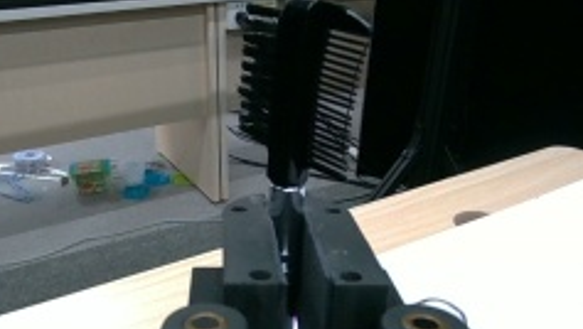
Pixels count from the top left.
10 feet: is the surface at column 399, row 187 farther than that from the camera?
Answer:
no
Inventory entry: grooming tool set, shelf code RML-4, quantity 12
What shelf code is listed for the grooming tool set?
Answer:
The grooming tool set is listed under shelf code RML-4.
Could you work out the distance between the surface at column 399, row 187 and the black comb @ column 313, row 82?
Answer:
4.9 feet
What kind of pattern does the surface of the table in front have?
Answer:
A light wood grain.
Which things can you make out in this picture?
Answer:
A black comb-brush, gripper jaws, wooden tables, plastic bottles on the floor and cables.
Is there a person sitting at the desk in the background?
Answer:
No, nobody is there.
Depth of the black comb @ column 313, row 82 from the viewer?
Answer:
0.4 feet
